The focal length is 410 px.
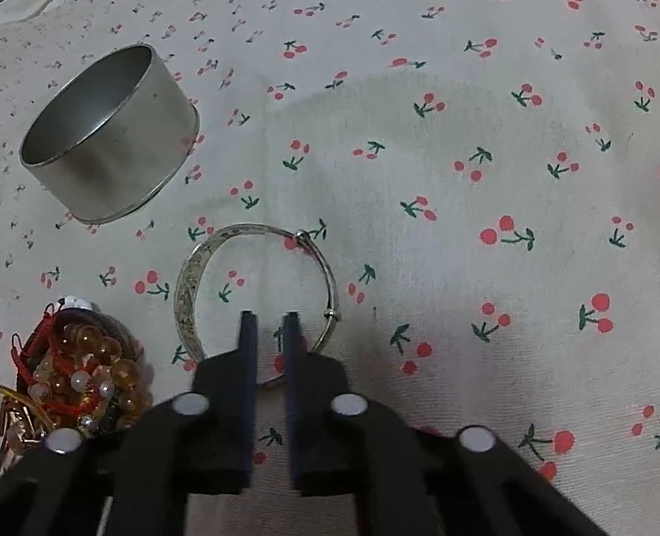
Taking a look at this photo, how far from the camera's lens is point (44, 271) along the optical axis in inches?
7.74

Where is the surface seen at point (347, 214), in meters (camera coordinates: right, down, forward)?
(0.006, -0.019, 0.147)

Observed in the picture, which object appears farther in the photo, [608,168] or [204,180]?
[204,180]

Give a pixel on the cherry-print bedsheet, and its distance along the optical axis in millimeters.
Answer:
[500,112], 139 millimeters

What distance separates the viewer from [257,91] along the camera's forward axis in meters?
0.19

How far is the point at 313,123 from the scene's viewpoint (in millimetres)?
165

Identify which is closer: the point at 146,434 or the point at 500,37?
the point at 146,434

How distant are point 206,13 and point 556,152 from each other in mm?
278

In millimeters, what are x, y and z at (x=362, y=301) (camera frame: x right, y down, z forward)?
(11, 11, 131)

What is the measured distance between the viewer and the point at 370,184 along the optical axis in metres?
0.15

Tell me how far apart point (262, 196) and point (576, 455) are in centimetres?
14.7

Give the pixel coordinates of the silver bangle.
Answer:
(255, 285)

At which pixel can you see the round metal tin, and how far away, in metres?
(109, 143), 0.160 metres

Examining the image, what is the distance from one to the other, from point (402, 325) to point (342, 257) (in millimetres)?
33

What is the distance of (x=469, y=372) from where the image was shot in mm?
111

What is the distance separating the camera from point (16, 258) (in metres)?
0.21

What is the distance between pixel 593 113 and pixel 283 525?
0.18 m

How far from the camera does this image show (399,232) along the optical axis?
13.7cm

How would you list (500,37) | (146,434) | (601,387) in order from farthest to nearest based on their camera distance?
(500,37) > (601,387) > (146,434)

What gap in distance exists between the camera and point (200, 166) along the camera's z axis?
0.614 feet
